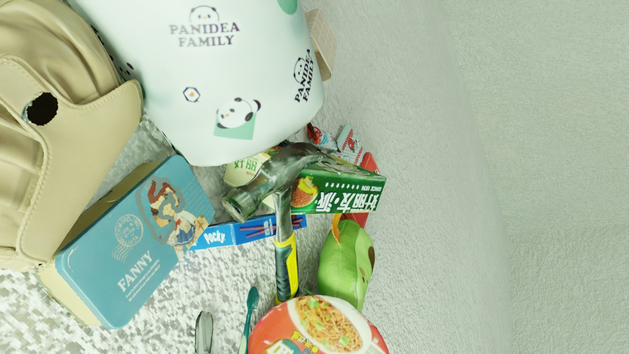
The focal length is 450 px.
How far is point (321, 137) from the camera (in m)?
0.831
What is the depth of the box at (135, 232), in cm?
42.5
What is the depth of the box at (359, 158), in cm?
92.2
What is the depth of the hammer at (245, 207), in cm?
53.2
